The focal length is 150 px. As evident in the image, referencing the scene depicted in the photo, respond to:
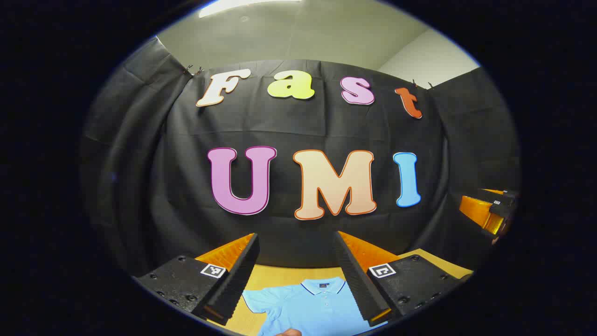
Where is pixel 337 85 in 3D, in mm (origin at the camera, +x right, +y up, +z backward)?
(213, 529, -671)

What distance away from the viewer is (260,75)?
0.668m

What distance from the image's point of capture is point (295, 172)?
1.797 ft

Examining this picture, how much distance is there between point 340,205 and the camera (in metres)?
0.537

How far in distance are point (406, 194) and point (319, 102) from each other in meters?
0.627

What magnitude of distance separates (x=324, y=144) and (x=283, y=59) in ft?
2.871

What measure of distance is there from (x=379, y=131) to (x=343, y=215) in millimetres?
445

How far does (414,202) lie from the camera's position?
53.5cm

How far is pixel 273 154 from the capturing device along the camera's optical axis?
1.769 feet

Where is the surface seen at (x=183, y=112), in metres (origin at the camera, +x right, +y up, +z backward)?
(-0.662, 0.377, -0.601)

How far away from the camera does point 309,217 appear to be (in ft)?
1.761

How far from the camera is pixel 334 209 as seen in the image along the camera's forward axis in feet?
1.762

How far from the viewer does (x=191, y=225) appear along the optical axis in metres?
0.532

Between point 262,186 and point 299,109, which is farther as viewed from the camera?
point 299,109

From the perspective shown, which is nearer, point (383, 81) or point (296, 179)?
point (296, 179)

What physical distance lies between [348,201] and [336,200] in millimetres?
49

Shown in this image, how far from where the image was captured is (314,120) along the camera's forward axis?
23.81 inches

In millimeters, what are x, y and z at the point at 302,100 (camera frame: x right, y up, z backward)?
(21, 372, -630)

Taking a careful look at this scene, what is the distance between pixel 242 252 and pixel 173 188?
0.715m

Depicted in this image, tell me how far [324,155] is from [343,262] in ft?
1.583
